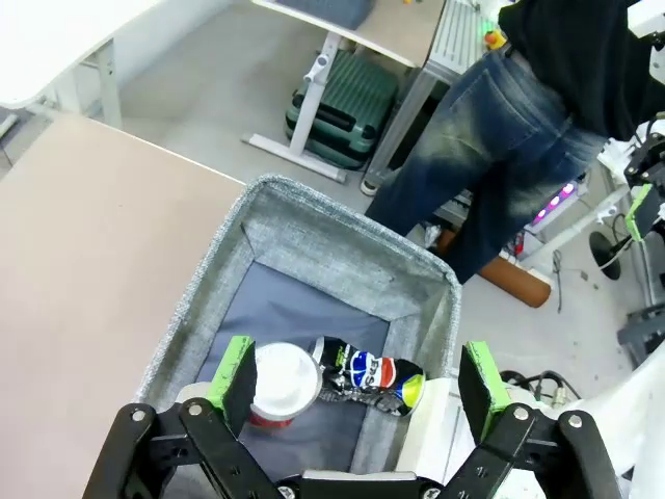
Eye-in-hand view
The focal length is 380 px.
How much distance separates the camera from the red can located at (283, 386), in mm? approximately 223 mm
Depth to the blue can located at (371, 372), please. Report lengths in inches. approximately 13.1 in
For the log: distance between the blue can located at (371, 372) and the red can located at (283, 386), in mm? approximately 130 mm
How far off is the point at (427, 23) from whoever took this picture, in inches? approximately 52.5 in
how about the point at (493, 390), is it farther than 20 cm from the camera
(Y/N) N
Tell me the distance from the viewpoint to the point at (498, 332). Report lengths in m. approximately 1.517 m
